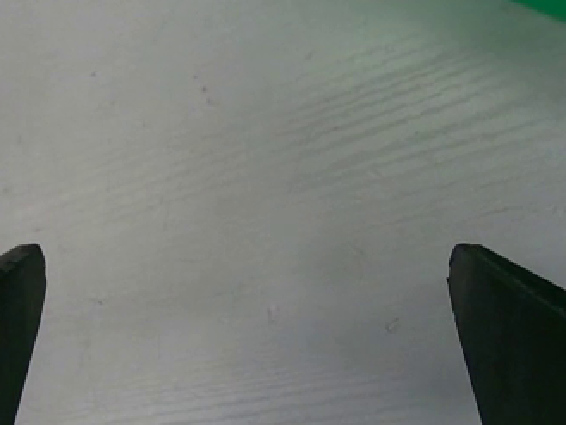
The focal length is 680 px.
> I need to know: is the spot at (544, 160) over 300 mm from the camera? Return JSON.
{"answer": false}
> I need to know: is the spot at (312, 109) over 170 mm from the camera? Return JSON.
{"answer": true}
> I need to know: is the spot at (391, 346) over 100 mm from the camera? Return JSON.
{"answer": true}
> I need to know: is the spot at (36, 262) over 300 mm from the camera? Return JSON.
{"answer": false}
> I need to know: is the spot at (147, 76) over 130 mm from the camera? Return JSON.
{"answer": true}
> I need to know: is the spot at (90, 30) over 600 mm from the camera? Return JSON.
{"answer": false}
